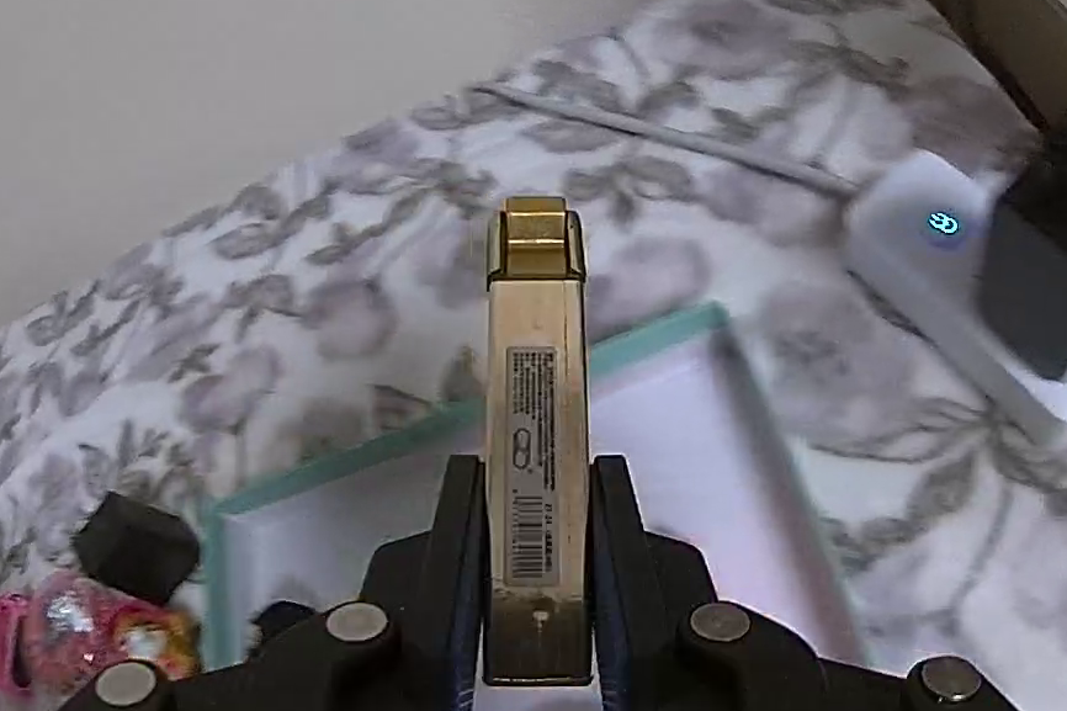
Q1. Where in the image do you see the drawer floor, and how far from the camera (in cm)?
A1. I don't see the drawer floor anywhere in the frame.

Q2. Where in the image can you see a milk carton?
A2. I can't find the milk carton in this picture.

